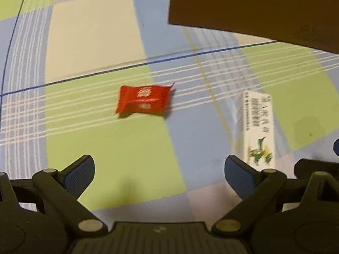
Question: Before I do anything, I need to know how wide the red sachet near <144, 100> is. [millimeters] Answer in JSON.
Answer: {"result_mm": 33}

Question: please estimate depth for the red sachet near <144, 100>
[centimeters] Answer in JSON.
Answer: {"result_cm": 26.2}

